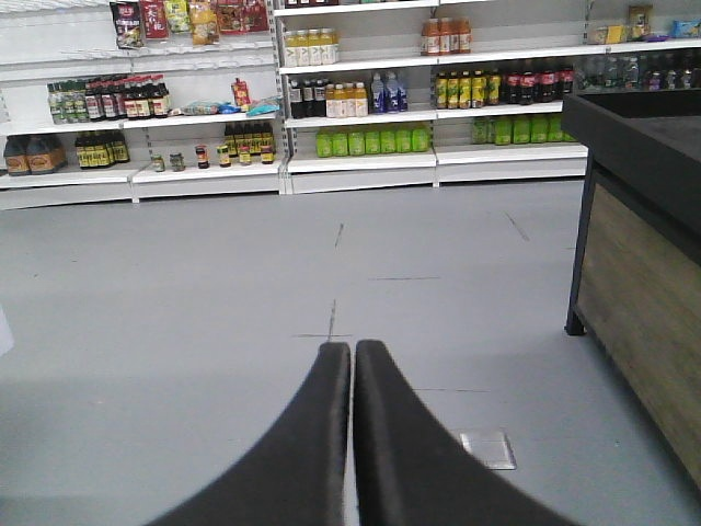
point 406,289 depth from viewpoint - 210 centimeters
distance between point 406,289 and point 129,250 - 141 centimeters
sensor-to-point 162,261 distance - 250 centimeters
point 101,445 depth estimate - 143 centimeters
point 101,445 / point 688,346 distance - 139 centimeters
point 129,250 depth value - 265 centimeters
point 131,101 observed depth - 319 centimeters
point-to-point distance point 162,261–point 632,487 - 202 centimeters
